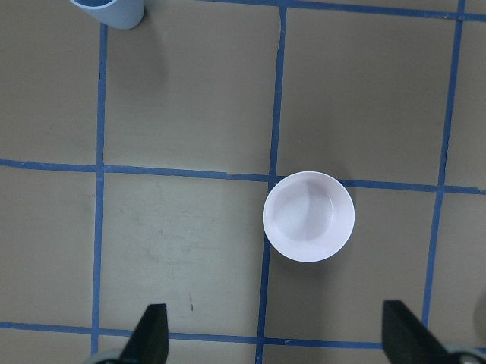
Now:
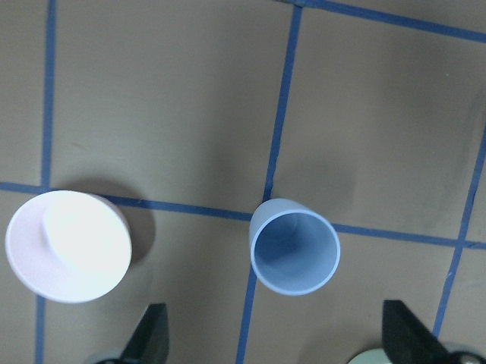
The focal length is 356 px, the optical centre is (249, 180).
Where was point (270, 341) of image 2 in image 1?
[451, 295]
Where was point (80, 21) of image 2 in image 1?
[297, 45]
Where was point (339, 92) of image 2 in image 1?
out of view
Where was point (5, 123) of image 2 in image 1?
[240, 127]
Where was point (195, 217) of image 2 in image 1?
[386, 190]
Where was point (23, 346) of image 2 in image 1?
[247, 310]
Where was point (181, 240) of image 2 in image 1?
[375, 210]
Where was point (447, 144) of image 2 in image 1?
out of view
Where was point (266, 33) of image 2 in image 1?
[437, 40]
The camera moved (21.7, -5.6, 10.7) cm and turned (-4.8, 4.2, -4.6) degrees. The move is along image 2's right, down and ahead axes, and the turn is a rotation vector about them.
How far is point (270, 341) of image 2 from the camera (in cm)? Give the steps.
Same point in image 1: (451, 295)
Lens distortion: small
With the camera's turn undone = (451, 295) rotated by (4.8, -4.2, 4.6) degrees = (406, 273)
Disparity in x = 406 - 270 = 136 px
Pixels from centre = 406 - 249 = 157 px
Depth = (focal length * move right - pixels from centre * move ahead) / disparity = (356 * 21.7 - 157 * 10.7) / 136 = (7725.2 - 1679.9) / 136 = 6045.3 / 136 = 44.5 cm
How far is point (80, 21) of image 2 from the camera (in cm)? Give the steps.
Same point in image 1: (297, 45)
Lens distortion: small
With the camera's turn undone = (297, 45) rotated by (4.8, -4.2, 4.6) degrees = (284, 14)
Disparity in x = 284 - 80 = 204 px
Pixels from centre = 284 - 249 = 35 px
Depth = (focal length * move right - pixels from centre * move ahead) / disparity = (356 * 21.7 - 35 * 10.7) / 204 = (7725.2 - 374.5) / 204 = 7350.7 / 204 = 36.0 cm
